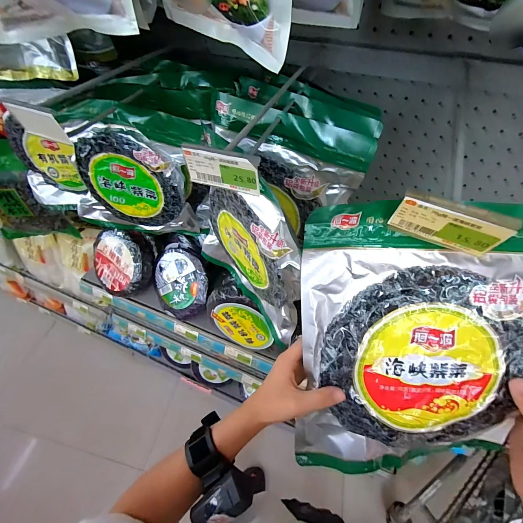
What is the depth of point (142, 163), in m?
0.509
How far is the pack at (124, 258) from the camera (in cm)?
80.7
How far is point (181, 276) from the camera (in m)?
0.747
